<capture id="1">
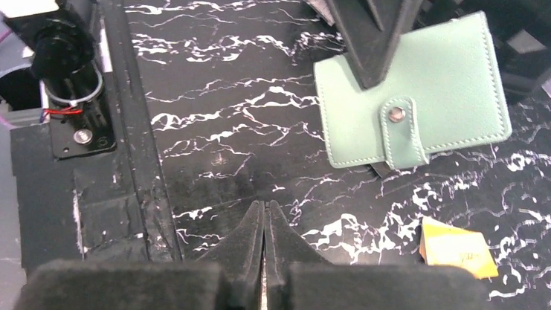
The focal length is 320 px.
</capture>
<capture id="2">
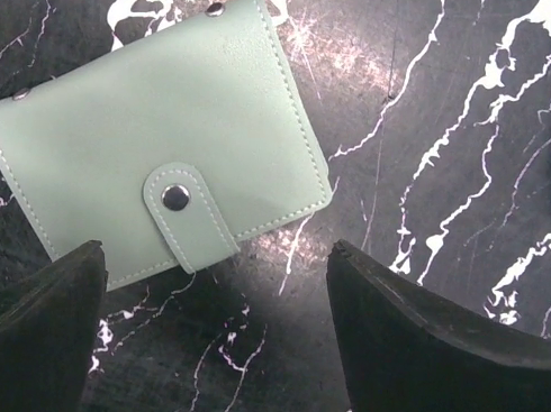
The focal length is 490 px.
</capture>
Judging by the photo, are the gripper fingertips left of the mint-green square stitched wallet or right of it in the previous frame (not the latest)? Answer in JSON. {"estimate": "left"}
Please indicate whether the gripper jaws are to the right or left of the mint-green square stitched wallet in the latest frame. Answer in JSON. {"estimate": "right"}
